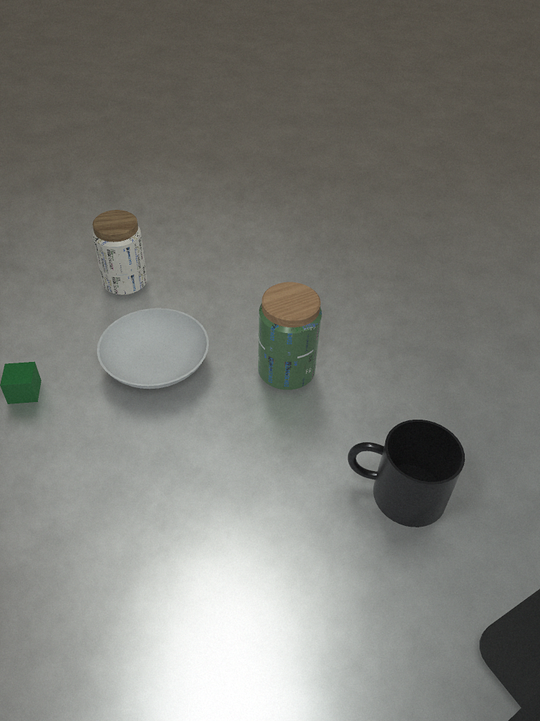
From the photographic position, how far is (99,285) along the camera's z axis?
3.265ft

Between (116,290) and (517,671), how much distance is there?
2.353 feet

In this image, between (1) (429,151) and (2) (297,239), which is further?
(1) (429,151)

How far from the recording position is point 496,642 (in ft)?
2.04

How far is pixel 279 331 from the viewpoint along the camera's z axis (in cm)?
77.5

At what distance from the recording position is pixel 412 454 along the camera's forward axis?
756 mm

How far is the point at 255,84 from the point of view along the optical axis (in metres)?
1.54

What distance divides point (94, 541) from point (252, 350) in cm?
34.3

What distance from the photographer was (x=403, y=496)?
68.3 centimetres

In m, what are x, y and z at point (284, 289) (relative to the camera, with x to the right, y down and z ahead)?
(0.018, -0.089, 0.799)

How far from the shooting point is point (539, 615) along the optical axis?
0.64 metres

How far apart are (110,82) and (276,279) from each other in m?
0.83

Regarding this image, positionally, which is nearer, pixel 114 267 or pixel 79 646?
pixel 79 646

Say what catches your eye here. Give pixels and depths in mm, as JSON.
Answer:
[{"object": "mug", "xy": [418, 460], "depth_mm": 762}, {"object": "bowl", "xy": [152, 348], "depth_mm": 897}]

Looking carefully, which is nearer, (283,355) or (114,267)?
(283,355)

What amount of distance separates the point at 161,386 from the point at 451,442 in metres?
0.36

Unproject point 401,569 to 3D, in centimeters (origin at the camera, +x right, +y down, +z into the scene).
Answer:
(14.1, 22.4, 68.1)

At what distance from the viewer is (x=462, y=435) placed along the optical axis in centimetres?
81.0
